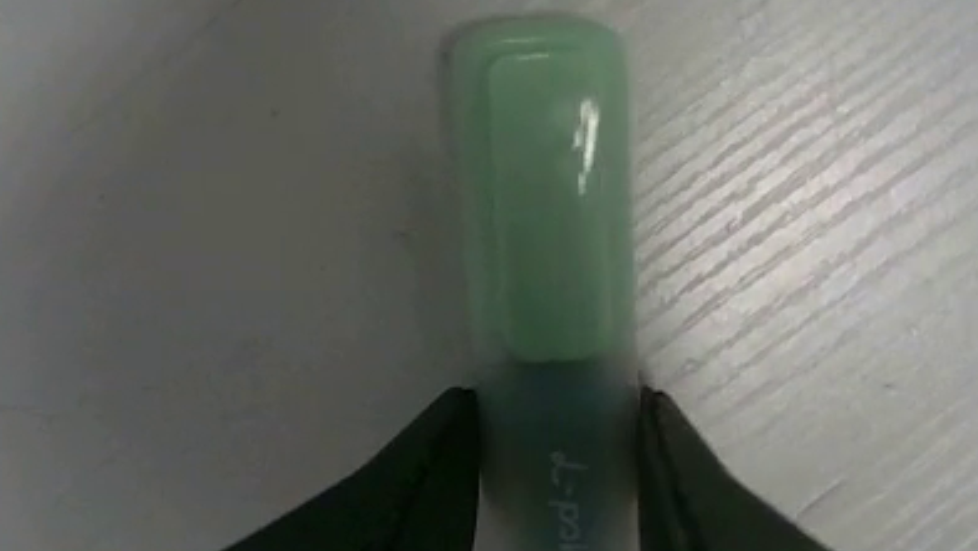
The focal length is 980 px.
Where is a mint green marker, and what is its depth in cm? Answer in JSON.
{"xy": [539, 115], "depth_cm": 13.1}
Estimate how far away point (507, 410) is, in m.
0.14
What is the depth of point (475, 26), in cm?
13.8
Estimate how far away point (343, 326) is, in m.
0.15
